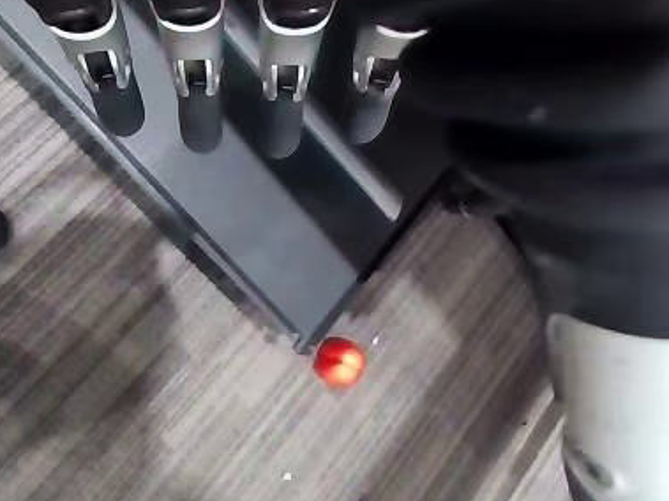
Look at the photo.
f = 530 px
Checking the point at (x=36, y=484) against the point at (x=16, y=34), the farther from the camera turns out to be the point at (x=36, y=484).
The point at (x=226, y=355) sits 64 cm from the camera.
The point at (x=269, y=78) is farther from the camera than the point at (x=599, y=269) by 7 cm.
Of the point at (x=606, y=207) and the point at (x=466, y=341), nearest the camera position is the point at (x=606, y=207).
